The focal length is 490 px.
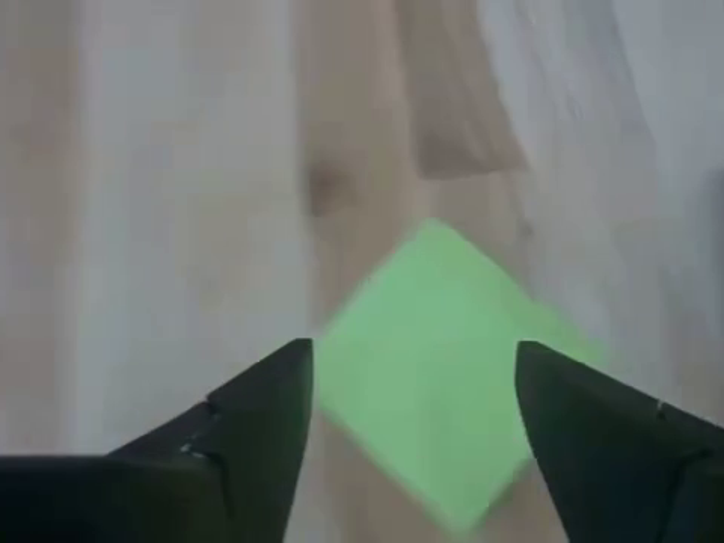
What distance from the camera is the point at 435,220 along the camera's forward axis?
0.573 feet

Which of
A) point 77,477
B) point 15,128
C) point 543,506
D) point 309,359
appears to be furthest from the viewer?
point 15,128

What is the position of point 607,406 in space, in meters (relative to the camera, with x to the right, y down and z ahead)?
(0.037, 0.020, 0.073)

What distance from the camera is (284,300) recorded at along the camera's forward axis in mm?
171

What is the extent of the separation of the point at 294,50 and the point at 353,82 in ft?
0.093

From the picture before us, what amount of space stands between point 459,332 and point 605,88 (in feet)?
0.360

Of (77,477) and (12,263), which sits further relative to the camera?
(12,263)

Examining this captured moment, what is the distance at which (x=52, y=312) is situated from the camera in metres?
0.175

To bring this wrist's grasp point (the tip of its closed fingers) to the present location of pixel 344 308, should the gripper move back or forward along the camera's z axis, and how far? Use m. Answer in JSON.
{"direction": "forward", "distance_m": 0.060}

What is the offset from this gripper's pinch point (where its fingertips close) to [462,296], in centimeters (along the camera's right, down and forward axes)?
(2.2, -1.1, 5.8)

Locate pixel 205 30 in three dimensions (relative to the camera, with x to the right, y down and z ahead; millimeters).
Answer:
(-64, -99, 201)

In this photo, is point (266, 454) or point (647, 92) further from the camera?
point (647, 92)

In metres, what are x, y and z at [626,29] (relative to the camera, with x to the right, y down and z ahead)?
(0.104, -0.095, 0.190)

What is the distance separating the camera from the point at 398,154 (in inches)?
7.16

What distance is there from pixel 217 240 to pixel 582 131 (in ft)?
0.458

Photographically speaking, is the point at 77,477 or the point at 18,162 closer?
the point at 77,477

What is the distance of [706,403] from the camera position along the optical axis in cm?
15.3

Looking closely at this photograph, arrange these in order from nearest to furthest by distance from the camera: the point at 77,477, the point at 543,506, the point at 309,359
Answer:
the point at 77,477 → the point at 309,359 → the point at 543,506

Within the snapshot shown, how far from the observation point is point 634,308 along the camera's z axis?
0.162 metres

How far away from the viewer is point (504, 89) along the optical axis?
0.610 ft

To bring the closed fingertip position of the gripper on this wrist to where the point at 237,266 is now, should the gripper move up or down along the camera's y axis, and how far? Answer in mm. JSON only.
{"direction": "up", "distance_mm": 21}

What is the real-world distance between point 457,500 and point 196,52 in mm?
193

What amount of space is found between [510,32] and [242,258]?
0.448 feet

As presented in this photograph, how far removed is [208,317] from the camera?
0.560ft

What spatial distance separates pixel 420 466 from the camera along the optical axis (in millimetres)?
154

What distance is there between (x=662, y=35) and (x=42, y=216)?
0.247 m

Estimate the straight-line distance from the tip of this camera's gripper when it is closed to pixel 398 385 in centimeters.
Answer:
5.5
